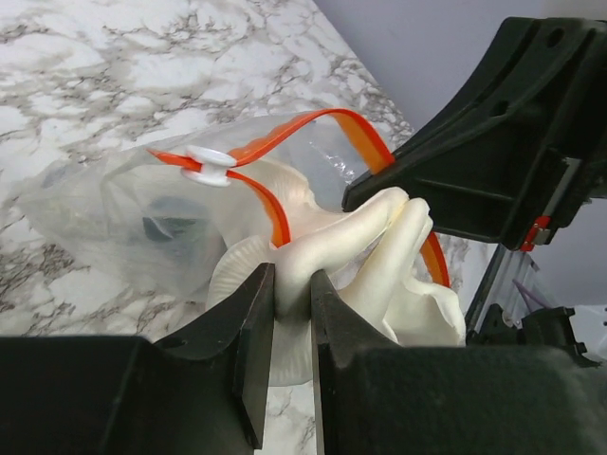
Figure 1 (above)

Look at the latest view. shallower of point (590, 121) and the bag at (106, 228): Point (590, 121).
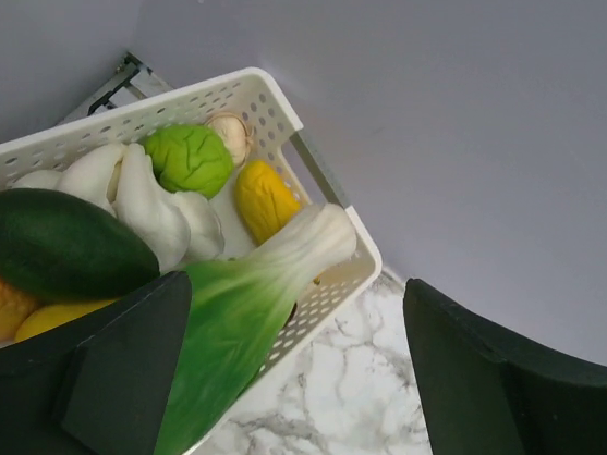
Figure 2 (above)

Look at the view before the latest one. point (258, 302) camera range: 103mm.
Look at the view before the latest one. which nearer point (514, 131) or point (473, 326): Point (514, 131).
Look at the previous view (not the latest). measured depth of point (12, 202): 322mm.
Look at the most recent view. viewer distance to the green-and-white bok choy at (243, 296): 255mm.
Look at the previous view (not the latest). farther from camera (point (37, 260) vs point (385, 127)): Point (385, 127).
